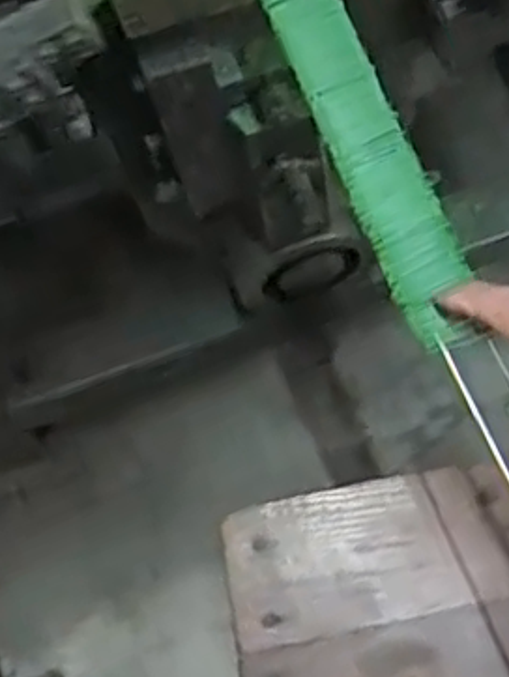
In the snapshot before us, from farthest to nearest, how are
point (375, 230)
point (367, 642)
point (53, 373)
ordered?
point (53, 373)
point (367, 642)
point (375, 230)

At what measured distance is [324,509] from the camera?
650 mm

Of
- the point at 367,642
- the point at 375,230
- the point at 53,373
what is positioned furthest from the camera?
the point at 53,373

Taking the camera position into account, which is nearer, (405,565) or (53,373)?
(405,565)

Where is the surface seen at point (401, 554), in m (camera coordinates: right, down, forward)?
(0.089, 0.130, 0.642)

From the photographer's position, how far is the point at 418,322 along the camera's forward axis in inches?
18.73

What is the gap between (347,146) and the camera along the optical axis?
49.5cm

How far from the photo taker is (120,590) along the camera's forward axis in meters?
1.092

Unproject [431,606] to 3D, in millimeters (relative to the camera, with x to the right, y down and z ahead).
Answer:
(105, 159, 630)

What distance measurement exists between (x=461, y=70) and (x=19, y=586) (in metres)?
0.812

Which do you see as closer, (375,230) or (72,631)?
(375,230)

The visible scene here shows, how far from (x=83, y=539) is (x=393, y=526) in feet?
1.711

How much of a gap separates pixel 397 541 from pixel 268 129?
0.272 m

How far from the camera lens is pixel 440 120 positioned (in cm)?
134.4

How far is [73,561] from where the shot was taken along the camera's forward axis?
109.6cm

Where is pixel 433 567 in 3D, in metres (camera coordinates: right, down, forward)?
(0.108, 0.137, 0.638)

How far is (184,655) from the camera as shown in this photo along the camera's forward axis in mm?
1064

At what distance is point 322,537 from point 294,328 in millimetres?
509

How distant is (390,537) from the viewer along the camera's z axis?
2.118 feet

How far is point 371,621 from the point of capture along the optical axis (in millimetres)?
628

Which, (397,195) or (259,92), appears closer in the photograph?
(397,195)

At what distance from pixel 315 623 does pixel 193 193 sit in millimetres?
305

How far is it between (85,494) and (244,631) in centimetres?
49.7
